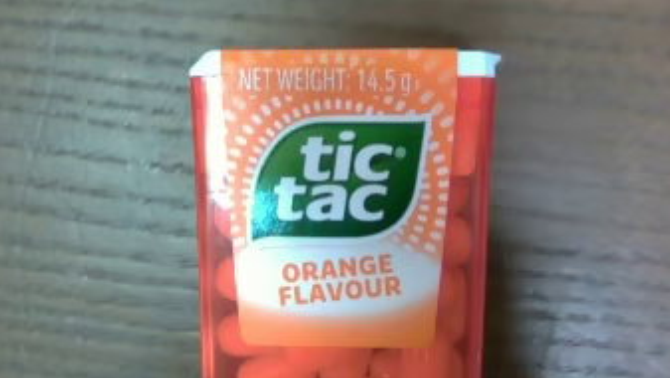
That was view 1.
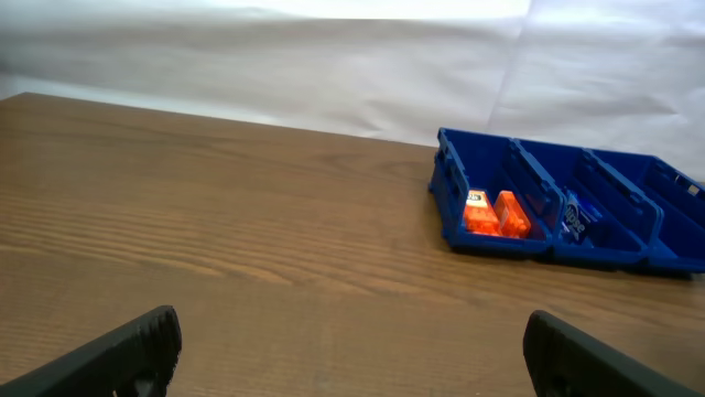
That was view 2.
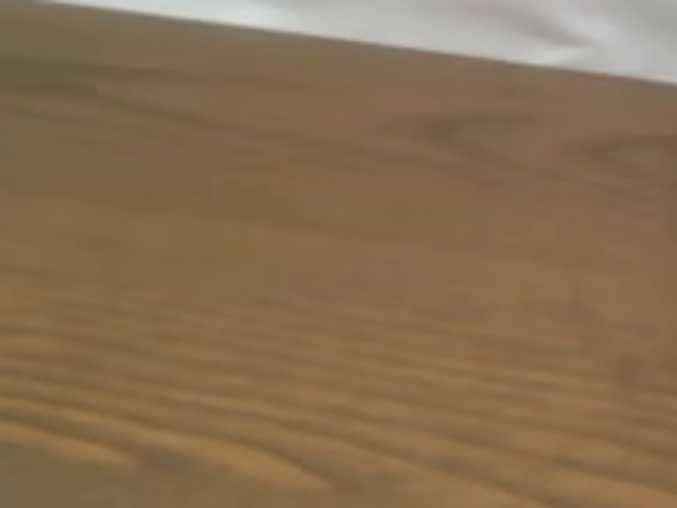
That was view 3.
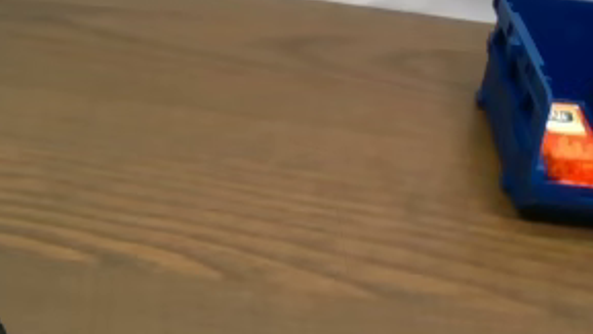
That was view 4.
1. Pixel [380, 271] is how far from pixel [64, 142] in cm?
approx. 20.1 cm
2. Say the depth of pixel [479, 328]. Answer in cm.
approx. 31.6 cm
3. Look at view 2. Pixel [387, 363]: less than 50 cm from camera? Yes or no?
yes
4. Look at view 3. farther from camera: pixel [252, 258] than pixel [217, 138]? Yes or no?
no
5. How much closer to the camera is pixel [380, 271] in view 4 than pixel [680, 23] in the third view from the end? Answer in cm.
14.6 cm
